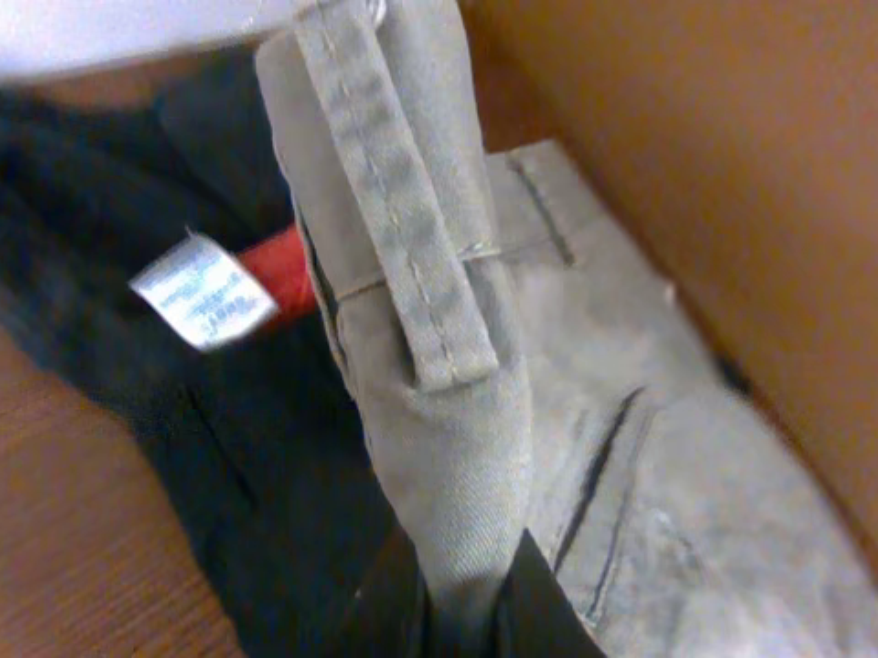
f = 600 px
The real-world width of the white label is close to 4.0 centimetres.
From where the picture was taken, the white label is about 21.4 centimetres away.
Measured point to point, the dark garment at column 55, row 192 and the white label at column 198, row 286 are 7.1 centimetres apart.
